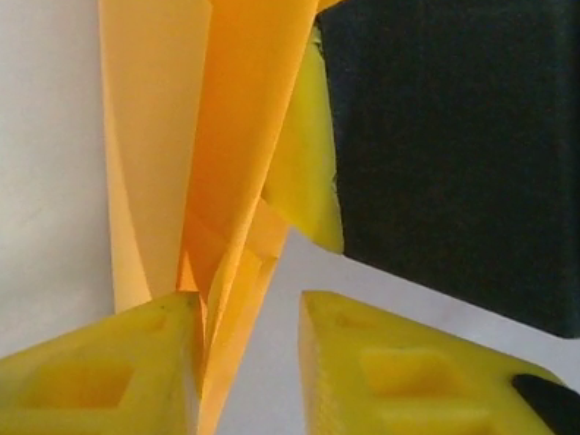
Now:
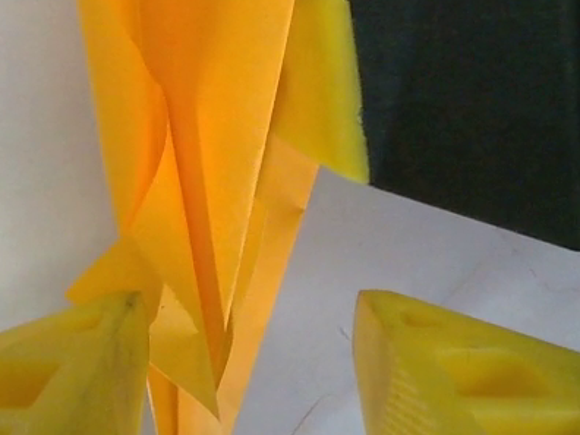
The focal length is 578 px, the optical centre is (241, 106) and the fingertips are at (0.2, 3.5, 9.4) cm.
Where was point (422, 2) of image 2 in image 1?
[404, 64]
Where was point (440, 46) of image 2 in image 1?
[422, 112]
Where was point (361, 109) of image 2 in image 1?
[335, 174]
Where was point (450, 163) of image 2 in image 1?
[432, 244]
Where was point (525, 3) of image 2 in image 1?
[516, 72]
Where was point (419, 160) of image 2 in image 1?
[398, 234]
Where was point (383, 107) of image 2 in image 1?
[359, 174]
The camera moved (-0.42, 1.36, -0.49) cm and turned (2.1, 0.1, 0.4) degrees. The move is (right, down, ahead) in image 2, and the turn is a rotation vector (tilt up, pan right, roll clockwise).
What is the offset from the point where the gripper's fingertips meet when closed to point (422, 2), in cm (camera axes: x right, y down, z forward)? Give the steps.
In image 1: (404, 64)
Lens distortion: small
Without the rotation = (404, 64) rotated by (-2.1, -0.1, -0.4) degrees = (402, 84)
Disparity in y = 84 − 2 = 82 px
Pixels from centre = 84 − 106 = -22 px
Depth = (focal length × move down − pixels from centre × move ahead) ÷ disparity = (578 × 1.36 − (-22) × (-0.49)) ÷ 82 = (786.08 − 10.78) ÷ 82 = 775.3 ÷ 82 = 9.5 cm
Right of the camera = (x − centre x) × depth ÷ focal length = (422 − 241) × 9.5 ÷ 578 = 3.0 cm
Down from the camera = (y − centre y) × depth ÷ focal length = (2 − 106) × 9.5 ÷ 578 = -1.7 cm
Offset = (right, down, depth) − fingertips = (3.0, -1.7, 9.5) − (0.2, 3.5, 9.4) = (2.8, -5.2, 0.1) cm
If I closed now, would that point be between the fingertips? no
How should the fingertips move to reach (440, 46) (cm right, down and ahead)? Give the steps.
In image 1: (422, 112)
Lens distortion: small
Without the rotation = (422, 112) rotated by (-2.1, -0.1, -0.4) degrees = (421, 132)
Disparity in y = 132 − 46 = 86 px
Pixels from centre = 132 − 106 = 26 px
Depth = (focal length × move down − pixels from centre × move ahead) ÷ disparity = (578 × 1.36 − 26 × (-0.49)) ÷ 86 = (786.08 − (-12.74)) ÷ 86 = 798.82 ÷ 86 = 9.3 cm
Right of the camera = (x − centre x) × depth ÷ focal length = (440 − 241) × 9.3 ÷ 578 = 3.2 cm
Down from the camera = (y − centre y) × depth ÷ focal length = (46 − 106) × 9.3 ÷ 578 = -1.0 cm
Offset = (right, down, depth) − fingertips = (3.2, -1.0, 9.3) − (0.2, 3.5, 9.4) = (3.0, -4.5, -0.1) cm
If I closed now, would that point be between the fingertips? no
